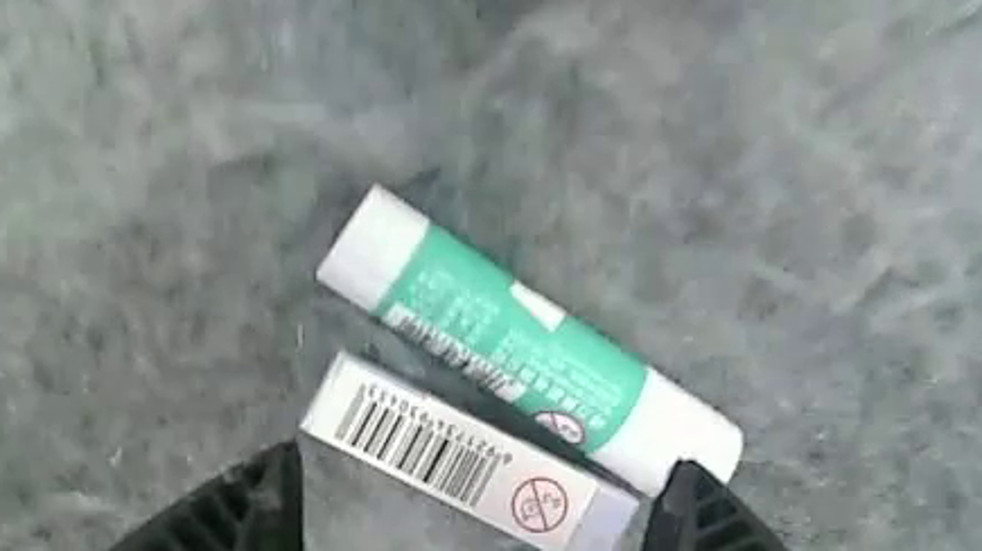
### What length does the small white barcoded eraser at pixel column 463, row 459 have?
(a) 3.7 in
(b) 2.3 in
b

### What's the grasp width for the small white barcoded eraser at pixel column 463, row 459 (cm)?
1.6 cm.

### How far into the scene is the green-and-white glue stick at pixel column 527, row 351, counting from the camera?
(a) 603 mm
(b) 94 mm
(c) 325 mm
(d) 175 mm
d

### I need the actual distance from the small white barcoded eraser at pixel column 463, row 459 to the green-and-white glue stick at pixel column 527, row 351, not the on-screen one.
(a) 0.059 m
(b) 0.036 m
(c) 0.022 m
c

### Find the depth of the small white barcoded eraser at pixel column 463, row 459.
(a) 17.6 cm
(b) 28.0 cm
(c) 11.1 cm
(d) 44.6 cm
a

